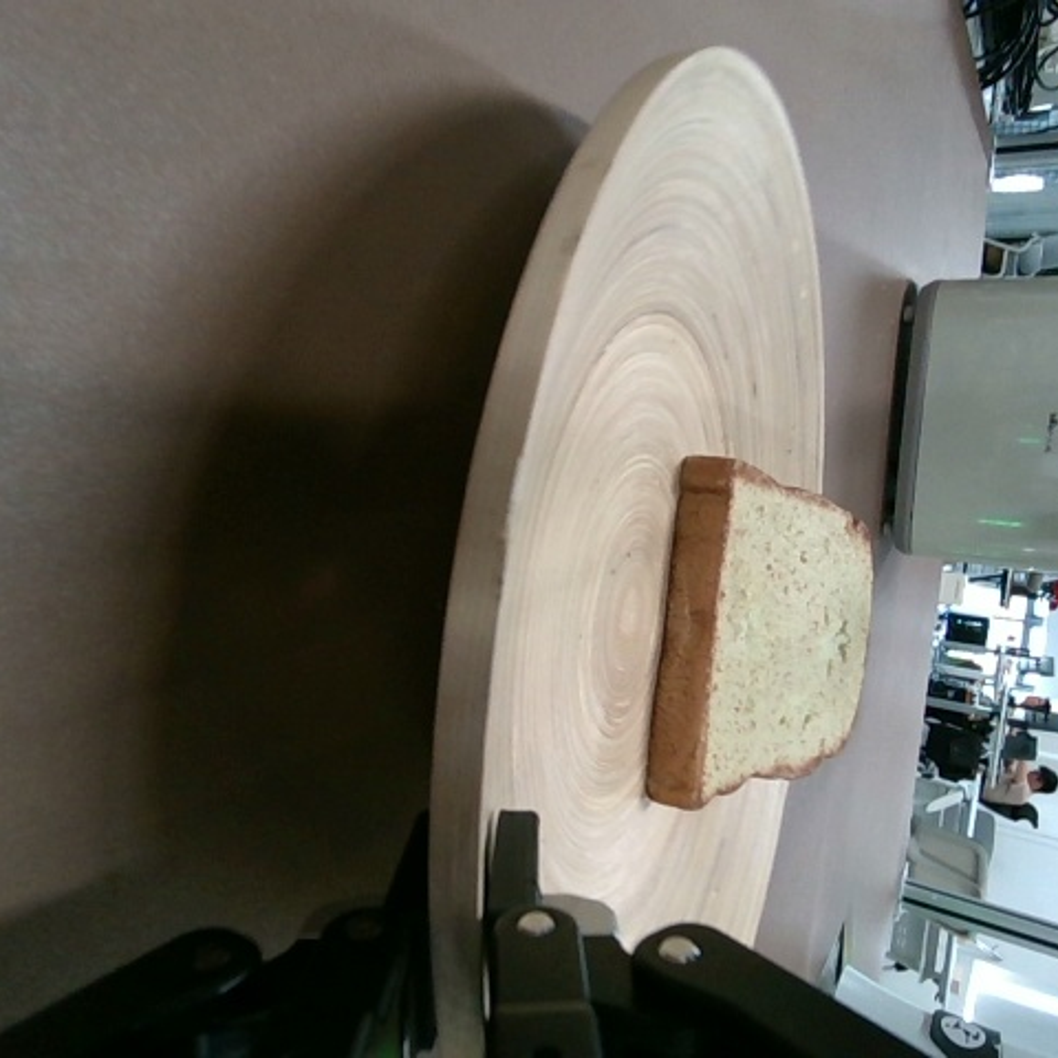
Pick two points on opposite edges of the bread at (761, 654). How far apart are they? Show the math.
Real size ≈ 10.2 cm
Opposite edges: (747, 779), (782, 486)
Size in the image = sqrt((782 - 747)^2 + (779 - 486)^2) = 295 px
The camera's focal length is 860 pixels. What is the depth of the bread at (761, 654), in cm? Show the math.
Depth = focal length * real size / size in the image = 860 * 10.2 / 295 = 29.7 cm
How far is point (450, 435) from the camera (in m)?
0.20
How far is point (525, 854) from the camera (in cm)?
14.3
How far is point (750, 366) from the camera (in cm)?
28.8
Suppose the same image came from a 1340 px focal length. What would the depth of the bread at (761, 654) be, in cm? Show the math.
Depth = focal length * real size / size in the image = 1340 * 10.2 / 295 = 46.3 cm
